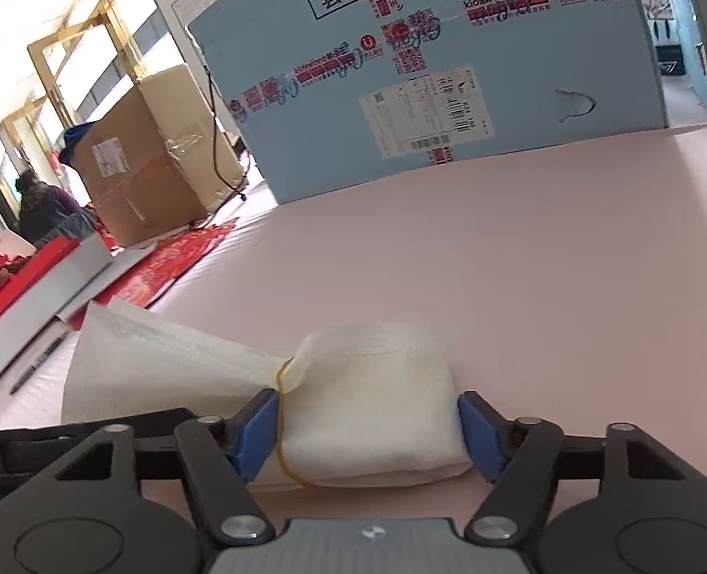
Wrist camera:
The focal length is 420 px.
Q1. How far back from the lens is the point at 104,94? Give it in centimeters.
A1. That's 343.0 cm.

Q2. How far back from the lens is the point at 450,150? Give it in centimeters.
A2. That's 41.2 cm.

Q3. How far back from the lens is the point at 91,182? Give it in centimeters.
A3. That's 85.3 cm.

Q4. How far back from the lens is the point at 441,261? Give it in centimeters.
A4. That's 27.1 cm.

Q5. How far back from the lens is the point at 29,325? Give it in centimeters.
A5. That's 65.6 cm.

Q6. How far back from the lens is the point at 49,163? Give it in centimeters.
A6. That's 380.9 cm.

